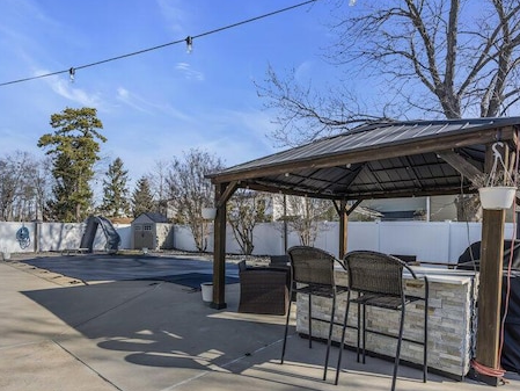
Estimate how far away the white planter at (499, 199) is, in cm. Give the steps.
Edge pixels: (479, 197), (515, 197)
Actual span ≈ 30.4 cm
Apparent span = 515 − 479 = 36 px
Focal length ≈ 360 px
Distance = focal length × actual span ÷ apparent span = 360 × 30.4 ÷ 36 = 304.0 cm
